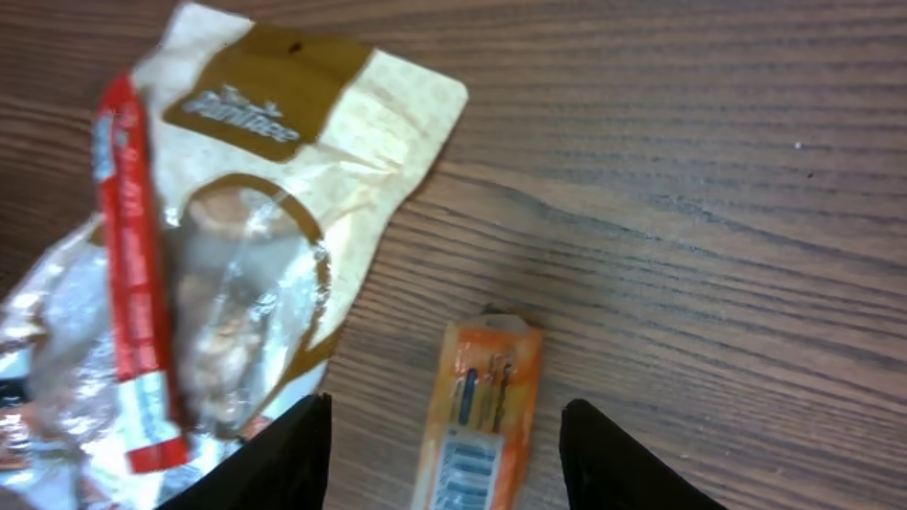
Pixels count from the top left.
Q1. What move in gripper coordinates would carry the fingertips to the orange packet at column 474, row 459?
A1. 6mm right, 27mm down, 14mm forward

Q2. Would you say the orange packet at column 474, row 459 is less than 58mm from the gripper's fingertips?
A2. Yep

